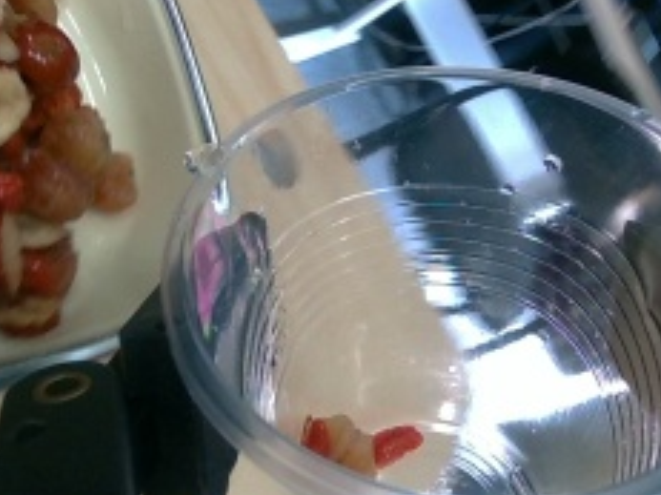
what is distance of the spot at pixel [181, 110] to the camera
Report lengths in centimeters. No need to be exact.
16 centimeters.
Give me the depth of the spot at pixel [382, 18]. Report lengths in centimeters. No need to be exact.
201 centimeters.
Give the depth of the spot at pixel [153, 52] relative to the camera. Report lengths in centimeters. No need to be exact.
17 centimeters.
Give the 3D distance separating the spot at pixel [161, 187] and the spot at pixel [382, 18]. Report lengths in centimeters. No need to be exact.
200 centimeters.
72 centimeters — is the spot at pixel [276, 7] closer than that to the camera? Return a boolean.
False
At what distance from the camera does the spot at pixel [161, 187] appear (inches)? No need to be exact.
6 inches.
